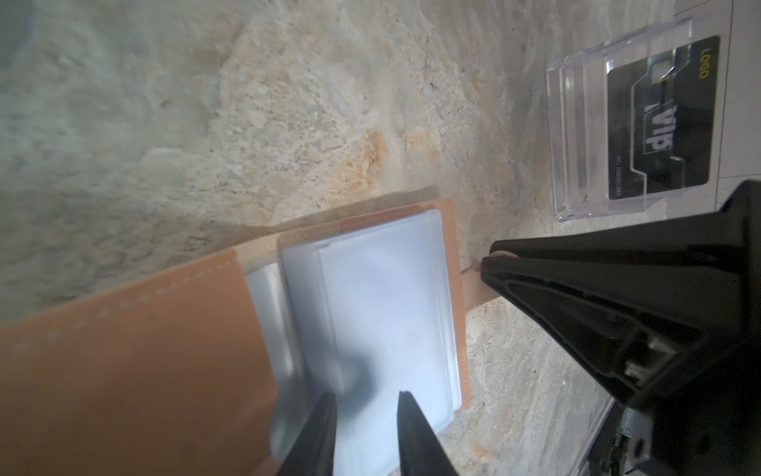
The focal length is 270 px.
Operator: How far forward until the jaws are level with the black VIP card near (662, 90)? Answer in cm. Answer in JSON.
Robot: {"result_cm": 13.5}
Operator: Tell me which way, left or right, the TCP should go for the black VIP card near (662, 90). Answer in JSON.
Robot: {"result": "right"}
